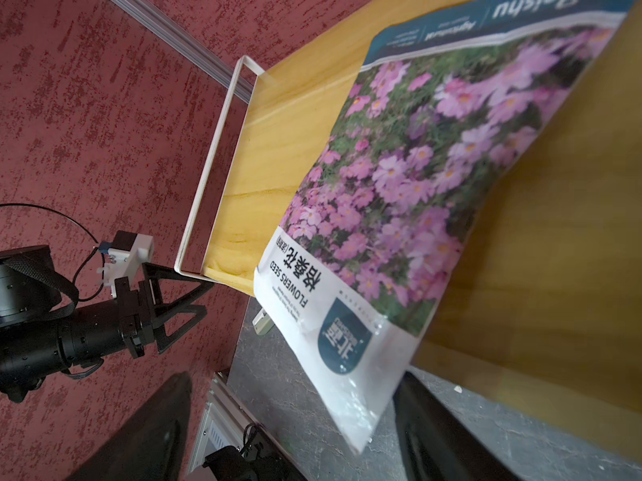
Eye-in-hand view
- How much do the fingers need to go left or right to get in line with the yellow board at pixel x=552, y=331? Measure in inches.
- right 3.0 inches
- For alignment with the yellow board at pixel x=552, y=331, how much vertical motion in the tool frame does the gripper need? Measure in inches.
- up 1.2 inches
